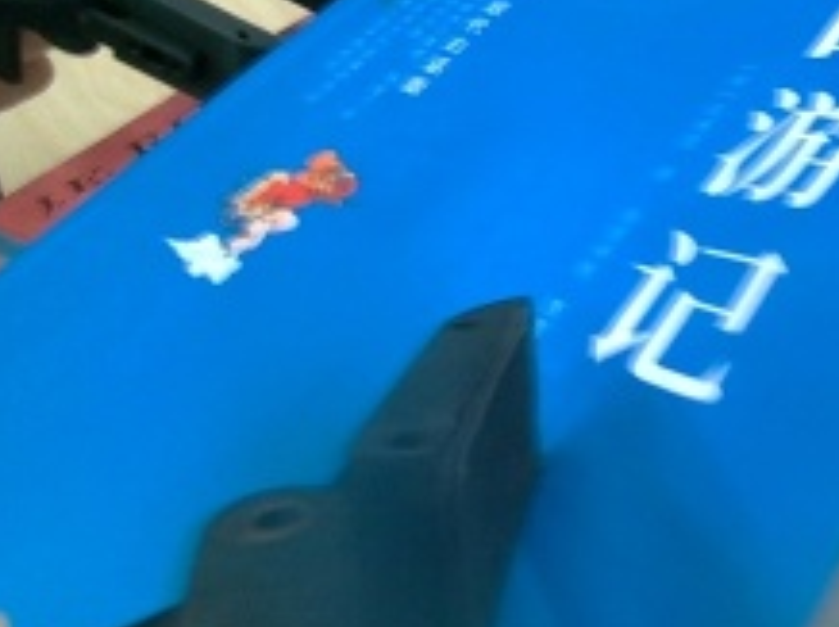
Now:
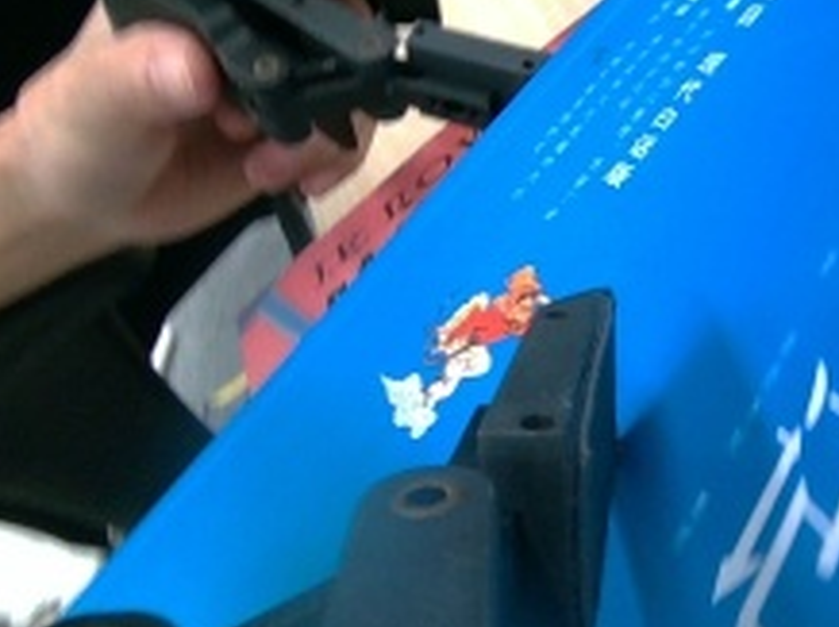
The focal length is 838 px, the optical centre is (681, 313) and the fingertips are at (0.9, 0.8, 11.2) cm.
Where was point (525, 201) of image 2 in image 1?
[319, 104]
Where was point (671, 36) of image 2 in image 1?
out of view
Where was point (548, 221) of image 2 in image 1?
[346, 118]
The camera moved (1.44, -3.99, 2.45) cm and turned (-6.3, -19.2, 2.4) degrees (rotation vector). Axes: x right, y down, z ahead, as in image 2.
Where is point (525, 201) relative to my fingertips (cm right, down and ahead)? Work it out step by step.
Same point in image 1: (319, 104)
Lens distortion: small
Without the rotation = (319, 104) rotated by (6.3, 19.2, -2.4) degrees = (604, 33)
Shift in y = 33 - 201 = -168 px
Pixels from centre = 33 - 313 = -280 px
Depth = (focal length * move down - pixels from centre * move ahead) / shift = (838 * (-3.99) - (-280) * 2.45) / (-168) = (-3343.62 - (-686)) / (-168) = -2657.62 / (-168) = 15.8 cm
Right of the camera = (x - centre x) * depth / focal length = (525 - 681) * 15.8 / 838 = -2.9 cm
Down from the camera = (y - centre y) * depth / focal length = (201 - 313) * 15.8 / 838 = -2.1 cm
Offset = (right, down, depth) - fingertips = (-2.9, -2.1, 15.8) - (0.9, 0.8, 11.2) = (-3.8, -2.9, 4.6) cm
Would closing now pinch that exact spot? no
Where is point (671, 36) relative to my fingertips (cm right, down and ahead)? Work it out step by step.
Same point in image 1: out of view, so can't triangulate
Depth: about 17.0 cm
Right of the camera = (x - centre x) * depth / focal length = (671 - 681) * 17.0 / 838 = -0.2 cm
Down from the camera = (y - centre y) * depth / focal length = (36 - 313) * 17.0 / 838 = -5.6 cm
Offset = (right, down, depth) - fingertips = (-0.2, -5.6, 17.0) - (0.9, 0.8, 11.2) = (-1.1, -6.4, 5.8) cm
Would closing now pinch that exact spot? no
